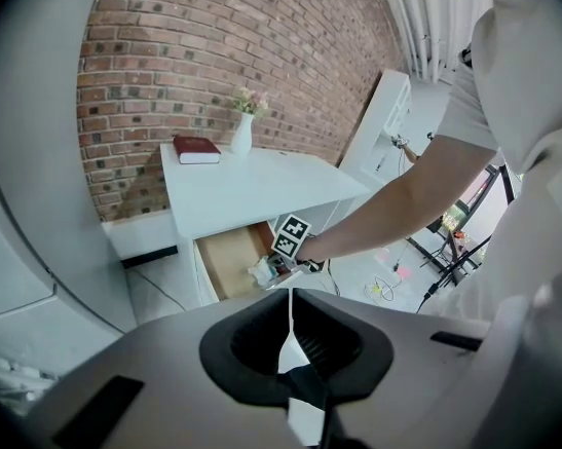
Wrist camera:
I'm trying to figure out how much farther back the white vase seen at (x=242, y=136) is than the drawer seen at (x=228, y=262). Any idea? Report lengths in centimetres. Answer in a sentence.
The additional distance from the camera to the white vase seen at (x=242, y=136), beyond the drawer seen at (x=228, y=262), is 10.5 cm.
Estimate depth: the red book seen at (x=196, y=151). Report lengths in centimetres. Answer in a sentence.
In this image, the depth of the red book seen at (x=196, y=151) is roughly 50.7 cm.
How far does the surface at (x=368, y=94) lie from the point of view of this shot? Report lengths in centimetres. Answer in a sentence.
The surface at (x=368, y=94) is at a depth of 122.1 cm.
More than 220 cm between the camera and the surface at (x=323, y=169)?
No.
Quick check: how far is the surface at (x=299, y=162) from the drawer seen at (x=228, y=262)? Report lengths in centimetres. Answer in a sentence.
The distance from the surface at (x=299, y=162) to the drawer seen at (x=228, y=262) is 75.2 cm.
